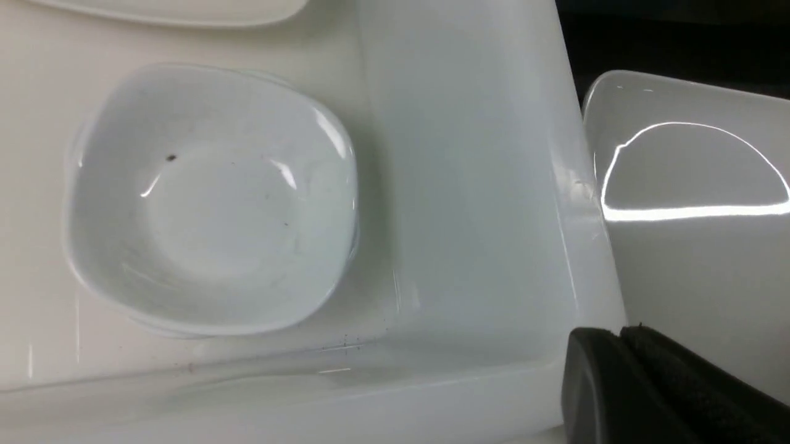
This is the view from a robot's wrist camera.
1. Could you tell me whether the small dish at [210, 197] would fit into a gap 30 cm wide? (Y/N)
Y
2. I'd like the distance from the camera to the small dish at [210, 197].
approx. 28.4 cm
